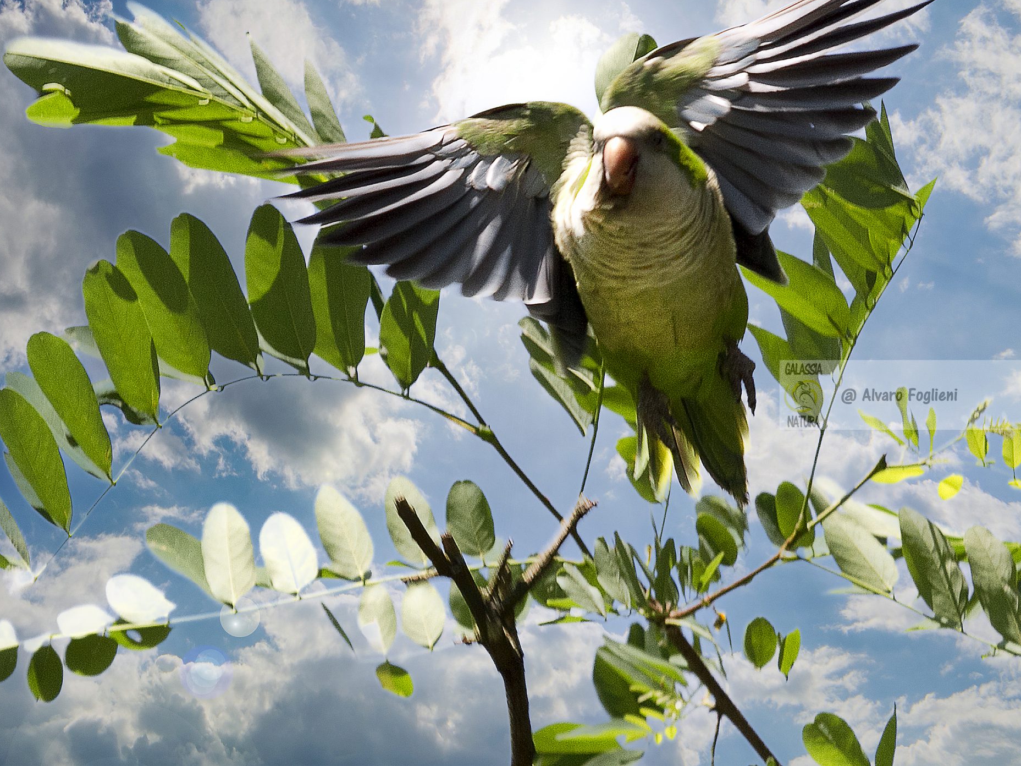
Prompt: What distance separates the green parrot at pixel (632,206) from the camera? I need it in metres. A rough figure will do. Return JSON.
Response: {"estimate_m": 0.41}

